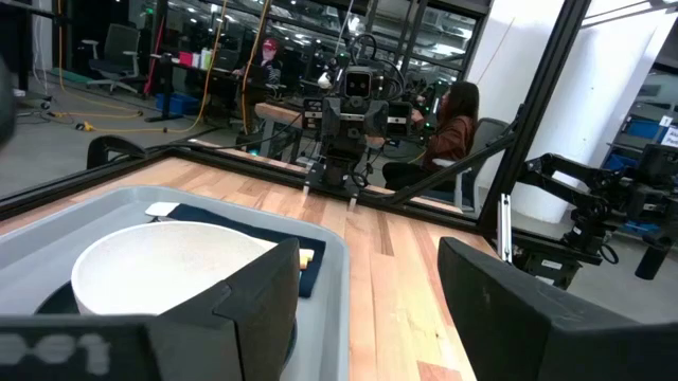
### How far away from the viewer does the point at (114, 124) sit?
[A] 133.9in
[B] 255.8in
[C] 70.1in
A

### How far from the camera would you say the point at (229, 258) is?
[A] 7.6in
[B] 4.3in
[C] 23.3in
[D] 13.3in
D

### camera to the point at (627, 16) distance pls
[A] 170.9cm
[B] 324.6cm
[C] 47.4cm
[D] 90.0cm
B

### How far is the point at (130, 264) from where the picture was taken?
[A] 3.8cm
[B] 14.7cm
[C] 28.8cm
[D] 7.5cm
C

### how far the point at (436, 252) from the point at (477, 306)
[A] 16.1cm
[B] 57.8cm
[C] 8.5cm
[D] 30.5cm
B

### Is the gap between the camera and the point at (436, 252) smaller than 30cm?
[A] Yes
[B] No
B

